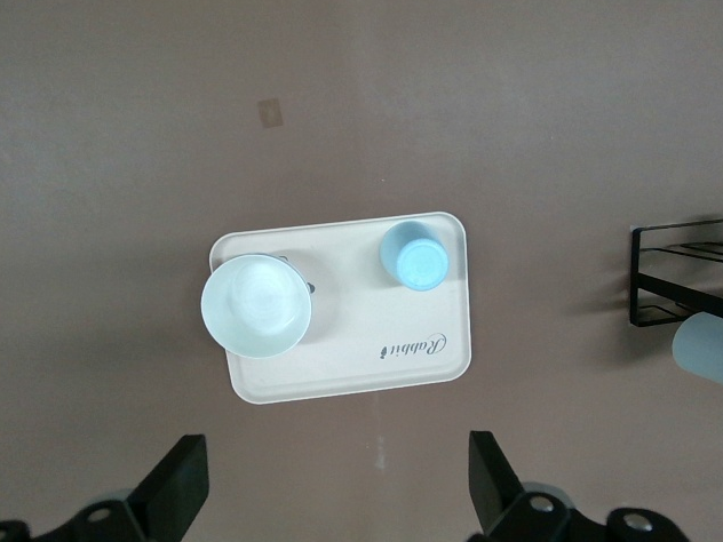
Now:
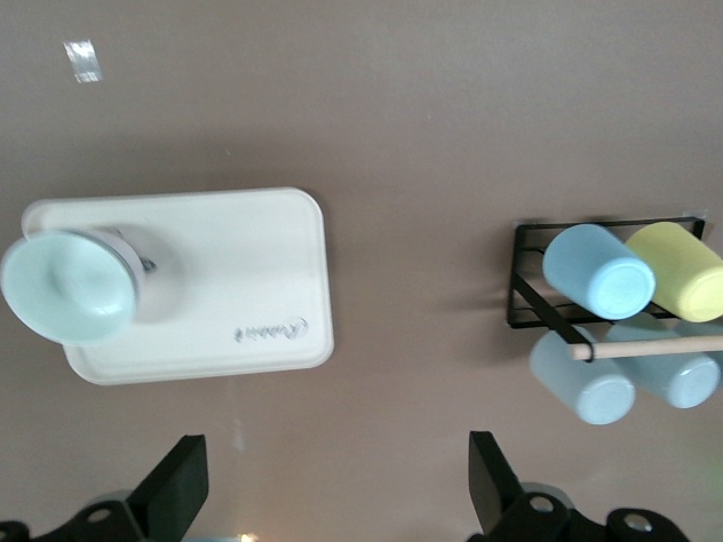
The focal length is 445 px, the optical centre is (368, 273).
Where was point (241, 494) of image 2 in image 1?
[381, 519]
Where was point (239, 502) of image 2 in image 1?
[378, 528]
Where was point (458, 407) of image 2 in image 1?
[588, 413]
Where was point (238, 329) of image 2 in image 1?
[384, 347]
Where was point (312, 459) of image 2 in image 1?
[450, 476]
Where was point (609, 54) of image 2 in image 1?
[703, 73]
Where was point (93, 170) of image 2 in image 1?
[267, 205]
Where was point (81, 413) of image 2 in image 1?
[236, 437]
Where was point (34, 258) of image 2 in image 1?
[223, 282]
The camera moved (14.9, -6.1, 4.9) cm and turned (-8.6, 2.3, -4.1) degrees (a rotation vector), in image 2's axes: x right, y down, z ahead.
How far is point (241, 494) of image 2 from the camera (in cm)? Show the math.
Same point in image 1: (381, 519)
Lens distortion: small
Without the rotation = (381, 519) rotated by (8.6, -2.3, 4.1) degrees = (349, 438)
Parallax in x = 349 - 241 = 108 px
Pixels from centre = 349 - 368 = -19 px
Depth = (focal length * move right - pixels from centre * move ahead) / parallax = (445 * 14.9 - (-19) * 4.9) / 108 = (6630.5 - (-93.1)) / 108 = 6723.6 / 108 = 62.3 cm
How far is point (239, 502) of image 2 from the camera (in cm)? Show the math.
Same point in image 1: (378, 528)
Lens distortion: small
Without the rotation = (378, 528) rotated by (8.6, -2.3, 4.1) degrees = (345, 445)
Parallax in x = 345 - 239 = 106 px
Pixels from centre = 345 - 368 = -23 px
Depth = (focal length * move right - pixels from centre * move ahead) / parallax = (445 * 14.9 - (-23) * 4.9) / 106 = (6630.5 - (-112.7)) / 106 = 6743.2 / 106 = 63.6 cm
